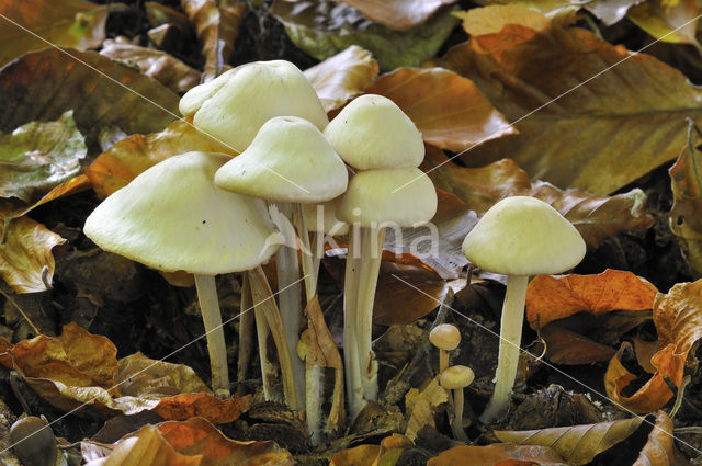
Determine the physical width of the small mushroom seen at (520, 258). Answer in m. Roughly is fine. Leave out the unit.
0.03
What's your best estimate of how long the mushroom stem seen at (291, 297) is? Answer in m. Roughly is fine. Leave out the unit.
0.06
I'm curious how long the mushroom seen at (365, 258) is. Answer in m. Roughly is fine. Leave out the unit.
0.06
